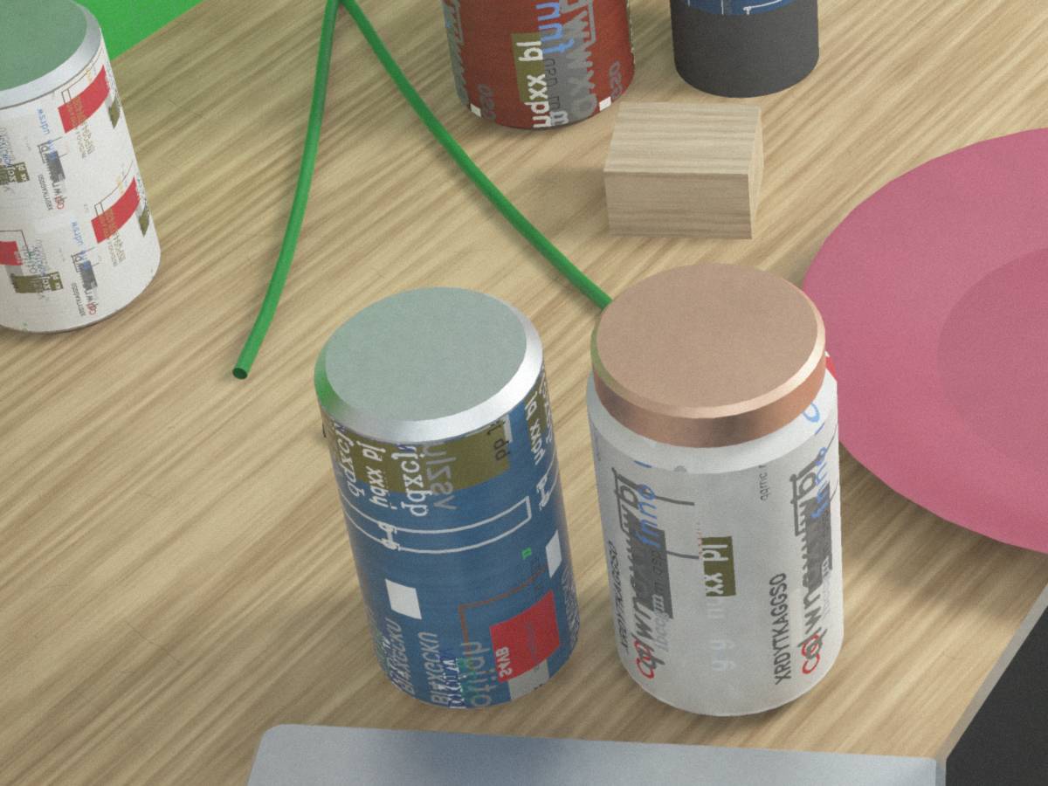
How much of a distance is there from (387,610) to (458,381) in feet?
0.283

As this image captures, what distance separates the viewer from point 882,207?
0.861m

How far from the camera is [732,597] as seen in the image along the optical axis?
2.211 ft

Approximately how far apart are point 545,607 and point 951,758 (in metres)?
0.129

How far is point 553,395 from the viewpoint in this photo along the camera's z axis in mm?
834

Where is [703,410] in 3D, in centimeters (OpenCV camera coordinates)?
(4.8, 0.5, 63.1)

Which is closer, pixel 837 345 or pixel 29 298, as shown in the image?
pixel 837 345

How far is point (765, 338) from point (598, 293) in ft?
0.718

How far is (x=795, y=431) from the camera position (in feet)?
2.118

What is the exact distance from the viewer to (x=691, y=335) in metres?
0.654

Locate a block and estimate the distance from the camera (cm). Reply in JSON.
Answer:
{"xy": [685, 170], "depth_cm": 87.2}

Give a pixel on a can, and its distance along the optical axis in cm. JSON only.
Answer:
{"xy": [451, 494], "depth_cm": 66.3}

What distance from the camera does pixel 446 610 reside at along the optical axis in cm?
69.4

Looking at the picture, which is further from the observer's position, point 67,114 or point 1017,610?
point 67,114

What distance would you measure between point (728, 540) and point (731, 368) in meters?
0.051

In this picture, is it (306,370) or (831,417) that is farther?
(306,370)

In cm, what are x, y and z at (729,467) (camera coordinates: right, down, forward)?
(5.6, 2.0, 64.1)

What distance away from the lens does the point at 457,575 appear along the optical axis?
2.245ft

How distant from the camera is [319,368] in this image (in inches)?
26.52
